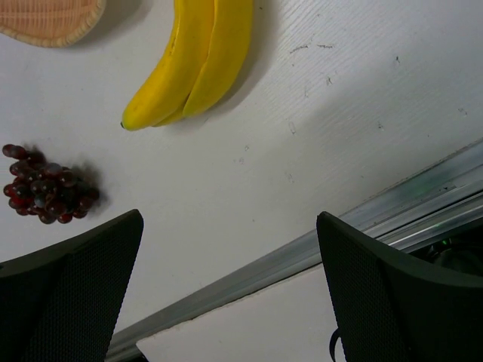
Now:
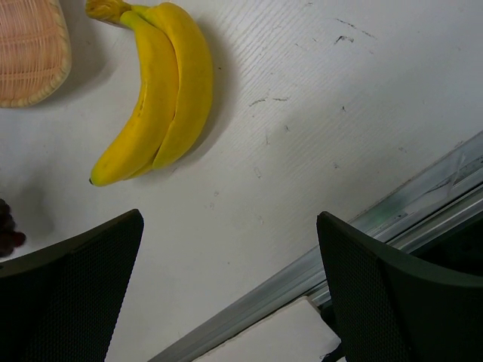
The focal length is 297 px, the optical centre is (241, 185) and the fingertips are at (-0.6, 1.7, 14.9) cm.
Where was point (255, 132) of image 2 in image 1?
[293, 83]
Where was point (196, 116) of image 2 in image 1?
[231, 60]
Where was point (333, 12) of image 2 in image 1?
out of view
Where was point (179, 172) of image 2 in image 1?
[211, 122]
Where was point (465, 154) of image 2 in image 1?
out of view
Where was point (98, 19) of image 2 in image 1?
out of view
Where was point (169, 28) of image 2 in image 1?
out of view
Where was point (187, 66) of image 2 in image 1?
[224, 0]
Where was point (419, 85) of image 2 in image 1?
out of view
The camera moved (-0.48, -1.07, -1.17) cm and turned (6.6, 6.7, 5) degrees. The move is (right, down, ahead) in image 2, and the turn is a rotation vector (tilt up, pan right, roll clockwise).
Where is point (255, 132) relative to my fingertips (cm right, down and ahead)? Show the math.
In image 1: (293, 83)
Lens distortion: small
Corrected for the turn = (293, 83) rotated by (-6.6, -6.7, -5) degrees = (249, 118)
Disparity in y = 118 − 132 = -14 px
Pixels from centre = 118 − 185 = -67 px
Depth = (focal length × move down − pixels from centre × move ahead) / disparity = (297 × (-1.07) − (-67) × (-1.17)) / (-14) = (-317.79 − 78.39) / (-14) = -396.18 / (-14) = 28.3 cm
Right of the camera = (x − centre x) × depth / focal length = (255 − 241) × 28.3 / 297 = 1.3 cm
Down from the camera = (y − centre y) × depth / focal length = (132 − 185) × 28.3 / 297 = -5.1 cm
Offset = (right, down, depth) − fingertips = (1.3, -5.1, 28.3) − (-0.6, 1.7, 14.9) = (1.9, -6.8, 13.4) cm
Would the fingertips close on that exact spot? no
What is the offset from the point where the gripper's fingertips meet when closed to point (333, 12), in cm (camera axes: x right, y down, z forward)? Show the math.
In image 1: out of view, so can't triangulate
Depth ≈ 23.2 cm
Right of the camera ≈ 7.2 cm
Down from the camera ≈ -13.7 cm
Offset = (right, down, depth) − fingertips = (7.2, -13.7, 23.2) − (-0.6, 1.7, 14.9) = (7.8, -15.4, 8.3) cm
Would the fingertips close on that exact spot? no
